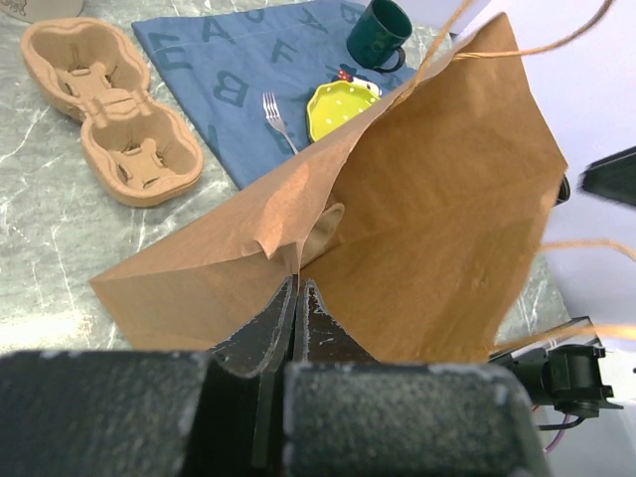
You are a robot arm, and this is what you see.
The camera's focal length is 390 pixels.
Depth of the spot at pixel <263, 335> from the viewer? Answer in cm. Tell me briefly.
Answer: 9.0 cm.
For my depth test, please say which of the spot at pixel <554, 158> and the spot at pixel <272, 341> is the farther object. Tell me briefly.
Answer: I'd go with the spot at pixel <554, 158>.
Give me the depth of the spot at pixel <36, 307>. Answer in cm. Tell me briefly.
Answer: Somewhere near 35.4 cm.
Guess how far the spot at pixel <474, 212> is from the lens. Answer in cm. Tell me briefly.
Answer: Roughly 29.9 cm.
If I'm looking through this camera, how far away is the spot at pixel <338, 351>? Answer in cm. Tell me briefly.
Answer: The spot at pixel <338, 351> sits about 8.1 cm away.
